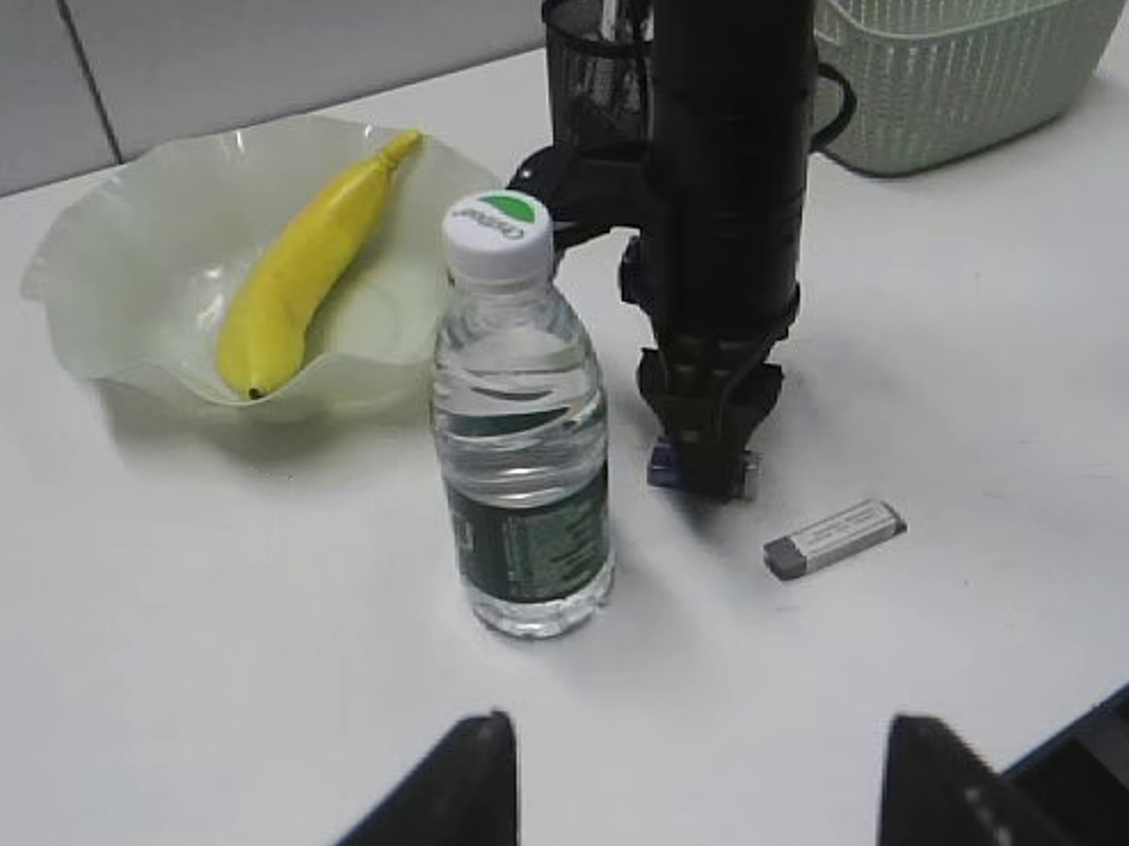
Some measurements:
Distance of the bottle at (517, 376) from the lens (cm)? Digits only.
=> 34.4
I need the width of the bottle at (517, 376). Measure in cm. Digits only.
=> 5.5
